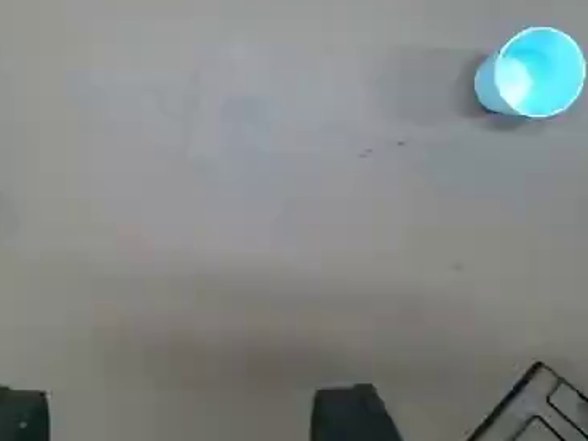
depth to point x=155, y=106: 0.601 m
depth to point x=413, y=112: 0.626 m
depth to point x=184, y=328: 0.625 m
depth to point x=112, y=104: 0.597 m
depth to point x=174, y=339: 0.625 m
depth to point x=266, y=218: 0.622 m
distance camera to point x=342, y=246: 0.632 m
